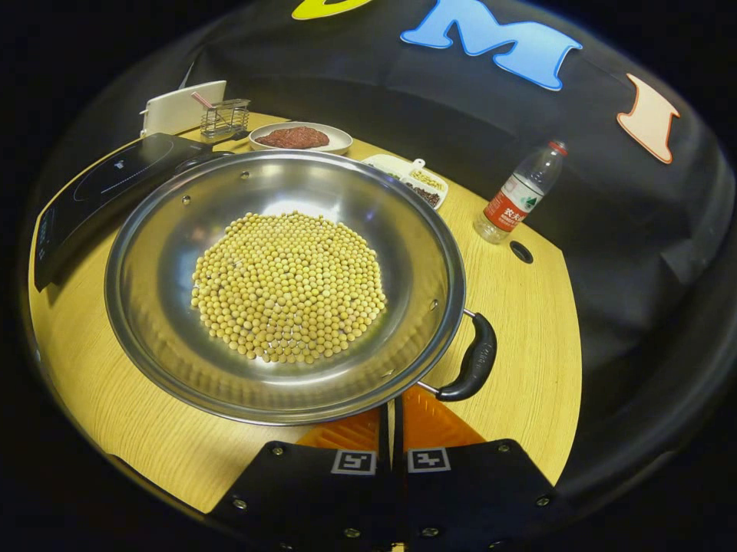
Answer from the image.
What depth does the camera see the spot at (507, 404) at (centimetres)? 18.0 centimetres.
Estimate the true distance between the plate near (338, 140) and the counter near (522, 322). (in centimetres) 50.8 centimetres.
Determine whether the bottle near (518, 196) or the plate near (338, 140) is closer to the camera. The bottle.
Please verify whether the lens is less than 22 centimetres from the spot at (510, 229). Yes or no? No.
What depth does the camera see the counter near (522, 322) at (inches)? 10.2 inches.
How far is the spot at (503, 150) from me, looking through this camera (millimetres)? 381 millimetres.
